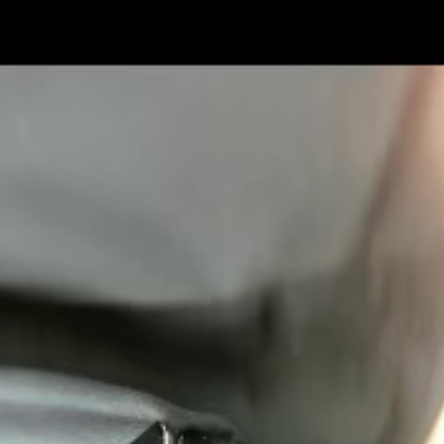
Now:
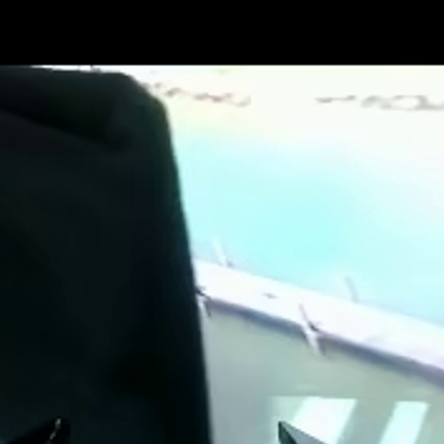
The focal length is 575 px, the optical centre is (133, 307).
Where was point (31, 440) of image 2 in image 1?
on the gripper
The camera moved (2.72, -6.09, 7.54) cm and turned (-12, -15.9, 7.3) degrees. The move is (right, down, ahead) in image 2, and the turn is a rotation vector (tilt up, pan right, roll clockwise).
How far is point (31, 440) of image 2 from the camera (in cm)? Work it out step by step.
In image 1: it moves with the camera, so can't triangulate
Estimated depth ≈ 17.0 cm
